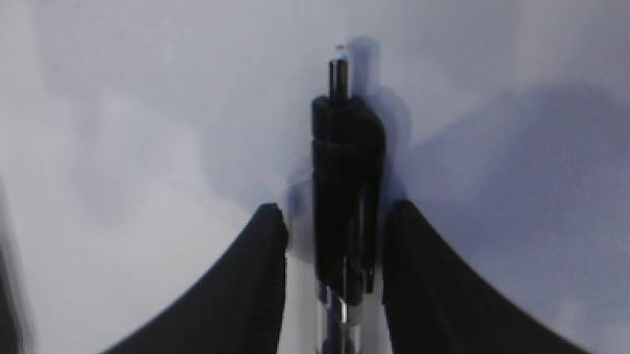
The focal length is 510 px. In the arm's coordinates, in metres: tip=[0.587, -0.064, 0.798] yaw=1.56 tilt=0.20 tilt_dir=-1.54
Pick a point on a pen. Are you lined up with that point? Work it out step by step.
Pen: at (348, 132)
Going straight down, the gripper lands at: (330, 217)
Error right in the picture ≈ 0.004 m
Error up in the picture ≈ 0.025 m
Picture right, in the arm's axes = (cos(yaw), sin(yaw)) = (cos(1.56), sin(1.56)) = (0.011, 1.000)
Picture up, in the arm's axes = (-sin(yaw), cos(yaw)) = (-1.000, 0.011)
Move = error right · picture right + error up · picture up = 0.004 · (0.011, 1.000) + 0.025 · (-1.000, 0.011) = (-0.025, 0.004) m
New position = tip + move = (0.587, -0.064) + (-0.025, 0.004) = (0.562, -0.060) m
Length of the move = √((-0.025)² + 0.004²) = 0.025 m
Lined up (within 0.02 m)? 0.025 ≥ 0.02, so no
